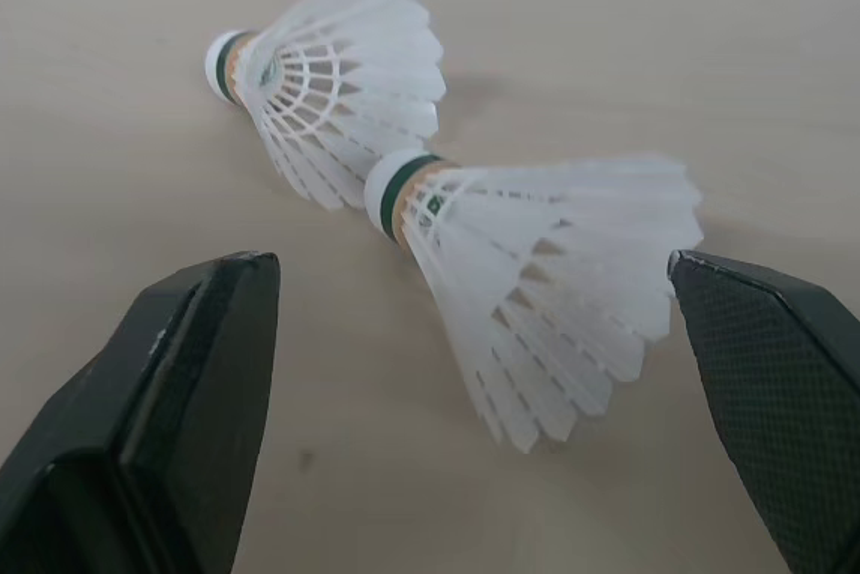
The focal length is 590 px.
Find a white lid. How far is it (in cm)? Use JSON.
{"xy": [380, 175], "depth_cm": 14.8}
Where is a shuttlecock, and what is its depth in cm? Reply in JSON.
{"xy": [541, 262], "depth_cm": 11.9}
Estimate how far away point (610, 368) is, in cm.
11.3
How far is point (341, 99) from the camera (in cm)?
17.2
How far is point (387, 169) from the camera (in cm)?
14.9
